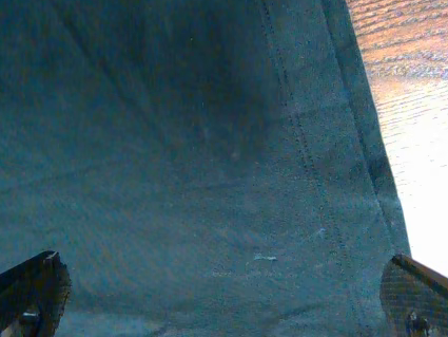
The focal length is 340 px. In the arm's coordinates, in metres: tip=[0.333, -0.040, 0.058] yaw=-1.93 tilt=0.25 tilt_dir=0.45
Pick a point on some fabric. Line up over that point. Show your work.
Fabric: pixel (135, 118)
Spot straight below the gripper: (250, 186)
Offset right in the picture ≈ -0.053 m
Offset up in the picture ≈ 0.029 m
Picture right, in the arm's axes = (cos(yaw), sin(yaw)) = (cos(-1.93), sin(-1.93)) = (-0.352, -0.936)
Picture up, in the arm's axes = (-sin(yaw), cos(yaw)) = (0.936, -0.352)
Move = offset right · picture right + offset up · picture up = -0.053 · (-0.352, -0.936) + 0.029 · (0.936, -0.352) = (0.046, 0.039) m
New position = tip + move = (0.333, -0.040) + (0.046, 0.039) = (0.379, -0.001) m
Distance to move = √(0.046² + 0.039²) = 0.060 m
Lined up before moving (within 0.02 m)? 0.060 ≥ 0.02, so no
